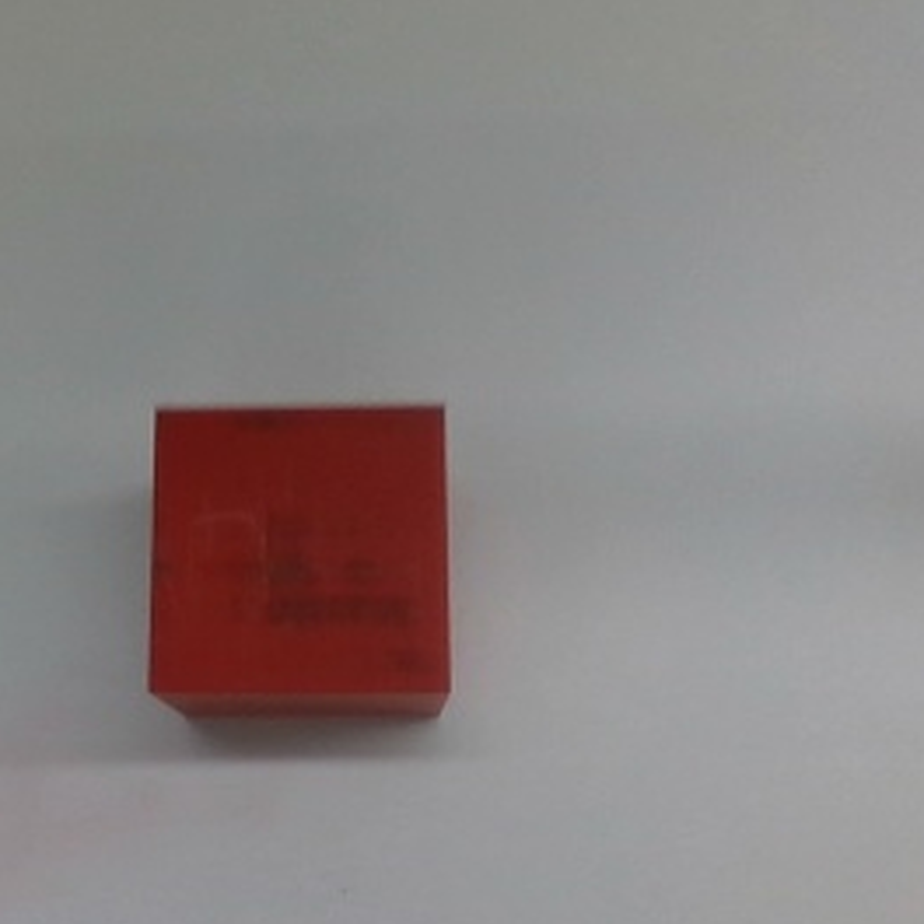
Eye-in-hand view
If this photo were rotated 180 degrees, which side would the red cube located at column 295, row 488 be on, right or left?
right
Suppose a robot must pull the red cube located at column 295, row 488, not push it, so it ends up further off-centre in the image. Which side of the red cube located at column 295, row 488 should the gripper hold, right or left?
left
